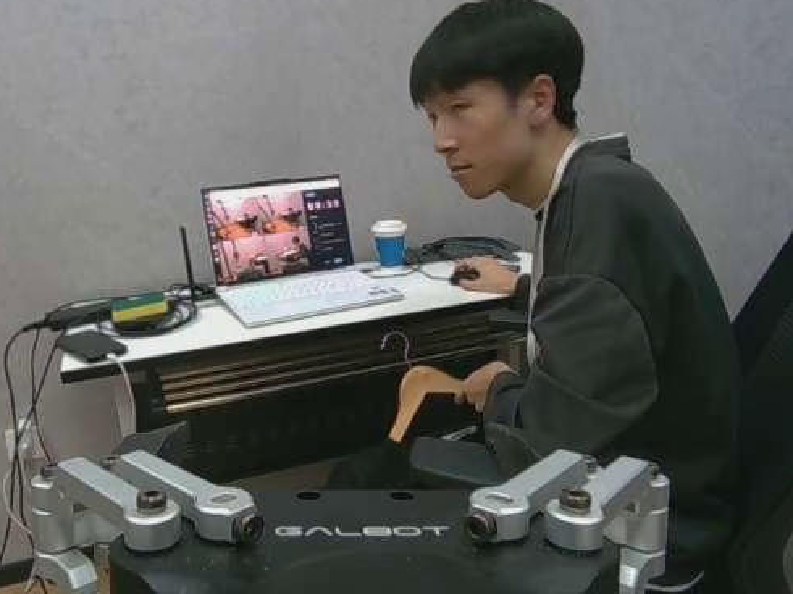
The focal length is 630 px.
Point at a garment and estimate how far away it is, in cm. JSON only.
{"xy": [633, 375], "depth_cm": 69.8}
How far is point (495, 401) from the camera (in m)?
0.877
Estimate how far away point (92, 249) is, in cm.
154.9
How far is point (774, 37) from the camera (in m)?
1.079
